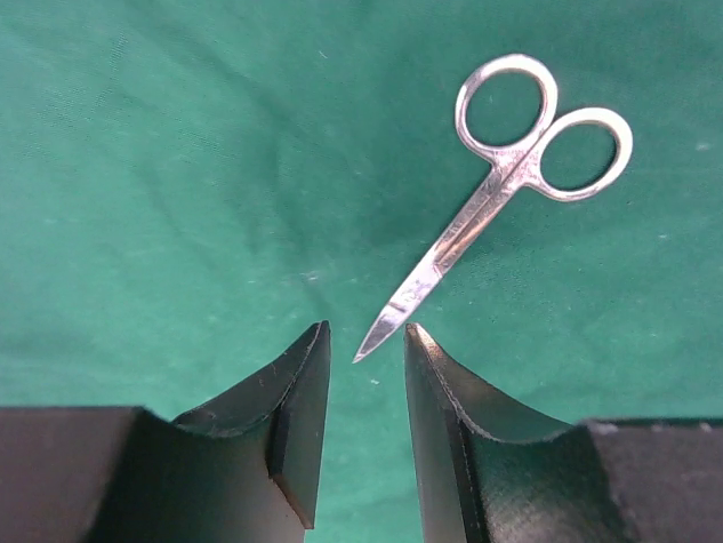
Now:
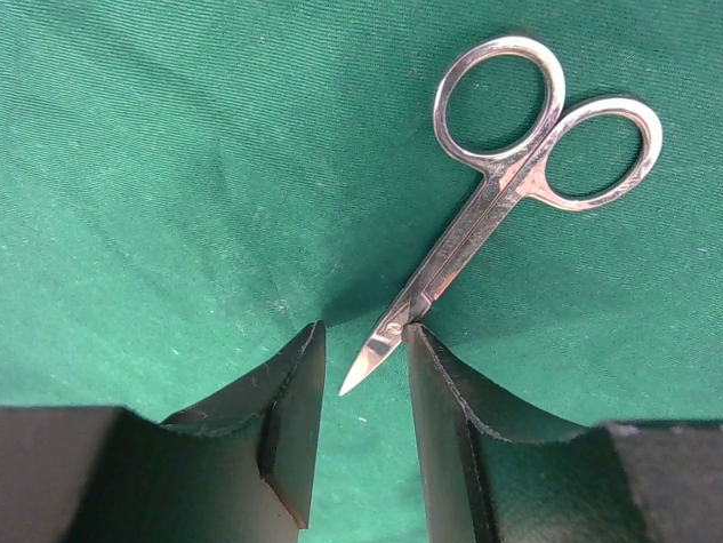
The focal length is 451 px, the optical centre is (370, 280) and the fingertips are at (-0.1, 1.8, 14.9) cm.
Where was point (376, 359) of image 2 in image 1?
[389, 329]
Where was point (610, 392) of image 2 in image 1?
[588, 357]
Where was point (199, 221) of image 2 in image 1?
[250, 202]
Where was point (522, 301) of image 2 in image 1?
[518, 276]
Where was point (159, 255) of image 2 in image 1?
[211, 231]
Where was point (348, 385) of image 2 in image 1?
[362, 353]
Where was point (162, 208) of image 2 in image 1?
[220, 190]
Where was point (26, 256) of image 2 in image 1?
[91, 229]
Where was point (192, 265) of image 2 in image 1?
[239, 240]
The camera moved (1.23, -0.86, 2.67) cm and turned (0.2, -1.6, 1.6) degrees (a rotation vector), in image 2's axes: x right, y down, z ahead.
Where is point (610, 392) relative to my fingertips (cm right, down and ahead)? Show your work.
Match in image 1: (588, 357)
Lens distortion: small
With the camera's turn undone = (588, 357) rotated by (-0.2, 1.6, -1.6) degrees = (606, 353)
Parallax in y = 353 − 392 = -39 px
Pixels from centre = 353 − 280 = 73 px
Depth = (focal length × move down − pixels from centre × move ahead) / parallax = (451 × (-0.86) − 73 × 2.67) / (-39) = (-387.86 − 194.91) / (-39) = -582.77 / (-39) = 14.9 cm
Right of the camera = (x − centre x) × depth / focal length = (610 − 370) × 14.9 / 451 = 7.9 cm
Down from the camera = (y − centre y) × depth / focal length = (392 − 280) × 14.9 / 451 = 3.7 cm
From the fingertips = (right, down, depth) − fingertips = (7.9, 3.7, 14.9) − (-0.1, 1.8, 14.9) = (8.0, 1.9, 0.0) cm
Between the fingers? no
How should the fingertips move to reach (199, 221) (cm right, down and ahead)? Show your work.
Match in image 1: (250, 202)
Lens distortion: small
With the camera's turn undone = (250, 202) rotated by (-0.2, 1.6, -1.6) degrees = (261, 207)
Parallax in x = 261 − 199 = 62 px
Pixels from centre = 261 − 370 = -109 px
Depth = (focal length × move right − pixels from centre × move ahead) / parallax = (451 × 1.23 − (-109) × 2.67) / 62 = (554.73 − (-291.03)) / 62 = 845.76 / 62 = 13.6 cm
Right of the camera = (x − centre x) × depth / focal length = (199 − 370) × 13.6 / 451 = -5.2 cm
Down from the camera = (y − centre y) × depth / focal length = (221 − 280) × 13.6 / 451 = -1.8 cm
From the fingertips = (right, down, depth) − fingertips = (-5.2, -1.8, 13.6) − (-0.1, 1.8, 14.9) = (-5.1, -3.6, -1.3) cm
Between the fingers? no
